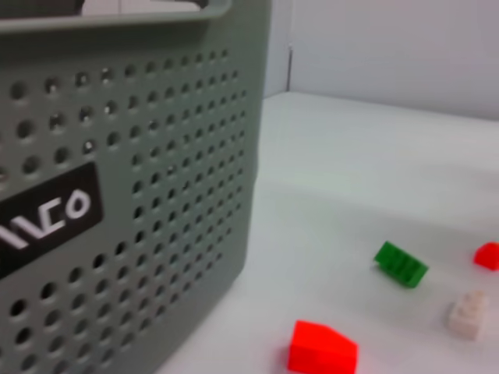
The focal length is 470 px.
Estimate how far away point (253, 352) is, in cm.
24.4
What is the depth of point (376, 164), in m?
0.507
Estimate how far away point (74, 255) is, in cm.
15.4
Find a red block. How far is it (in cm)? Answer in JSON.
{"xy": [320, 351], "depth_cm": 22.5}
